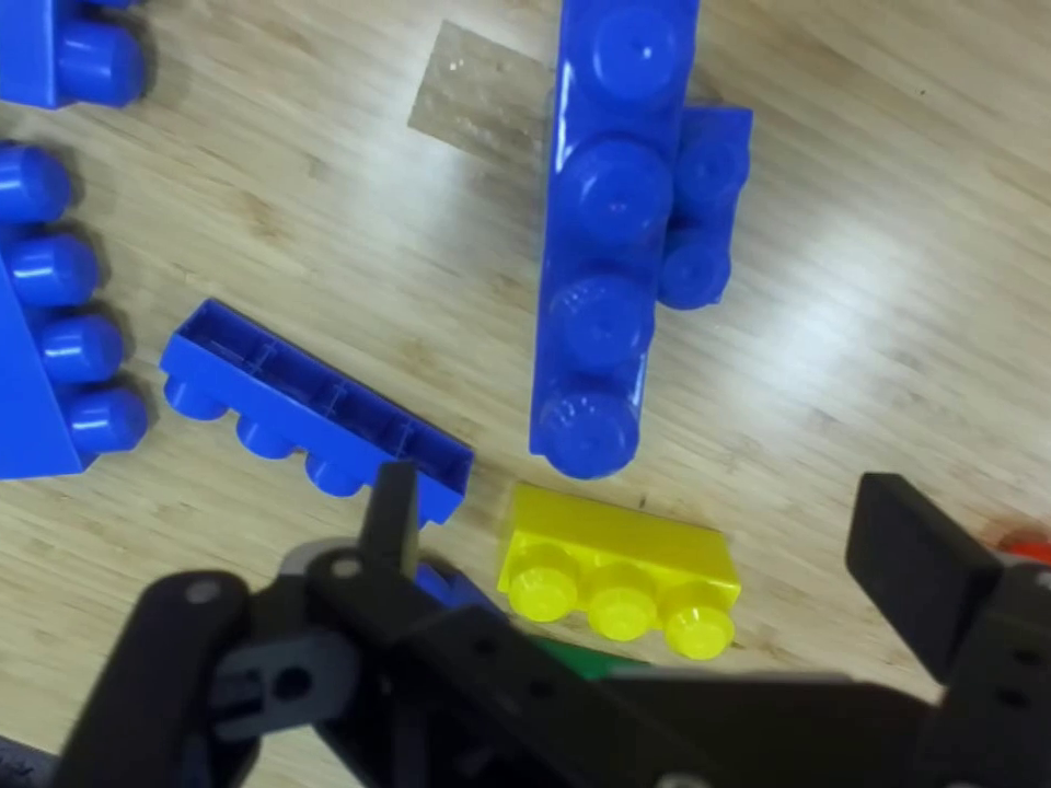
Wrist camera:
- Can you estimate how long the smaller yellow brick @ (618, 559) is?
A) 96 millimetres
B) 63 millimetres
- A
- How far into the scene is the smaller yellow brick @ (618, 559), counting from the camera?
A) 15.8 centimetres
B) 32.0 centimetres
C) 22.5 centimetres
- B
